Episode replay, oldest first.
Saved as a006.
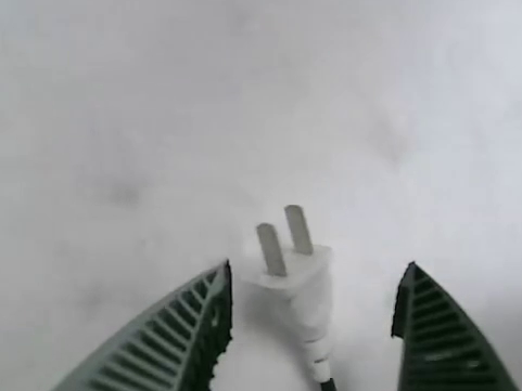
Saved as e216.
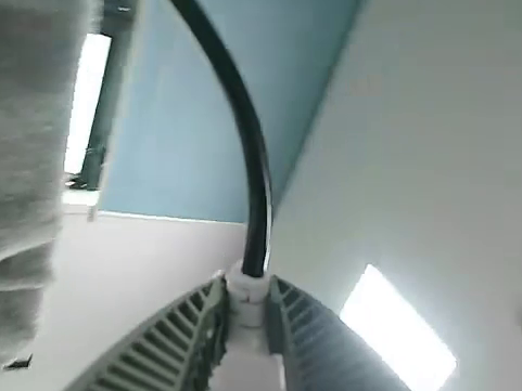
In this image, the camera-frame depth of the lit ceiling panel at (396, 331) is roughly 877mm.
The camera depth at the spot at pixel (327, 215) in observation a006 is 157mm.
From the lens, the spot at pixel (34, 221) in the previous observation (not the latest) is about 144mm away.
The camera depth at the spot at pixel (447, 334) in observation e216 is 787mm.
